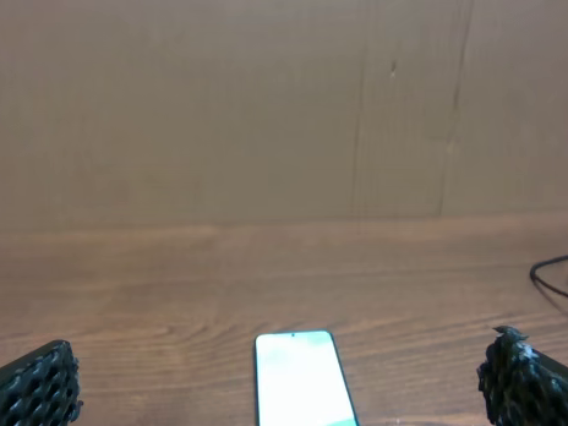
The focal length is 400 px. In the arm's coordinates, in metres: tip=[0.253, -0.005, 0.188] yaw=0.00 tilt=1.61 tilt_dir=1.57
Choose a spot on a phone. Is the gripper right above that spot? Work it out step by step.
Phone: at (305, 404)
Going straight down, the gripper lands: below the image
Gap right in the image ≈ 0.029 m
Gap up in the image ≈ 0.158 m
Image right, in the arm's axes = (cos(yaw), sin(yaw)) = (cos(0.00), sin(0.00)) = (1.000, 0.000)
Image up, in the arm's axes = (-sin(yaw), cos(yaw)) = (0.000, 1.000)
Move = gap right × image right + gap up × image up = 0.029 × (1.000, 0.000) + 0.158 × (0.000, 1.000) = (0.029, 0.158) m
Target = tip + move = (0.253, -0.005) + (0.029, 0.158) = (0.282, 0.153) m
Length of the move = √(0.029² + 0.158²) = 0.161 m
Lined up (within 0.02 m)? 0.161 ≥ 0.02, so no
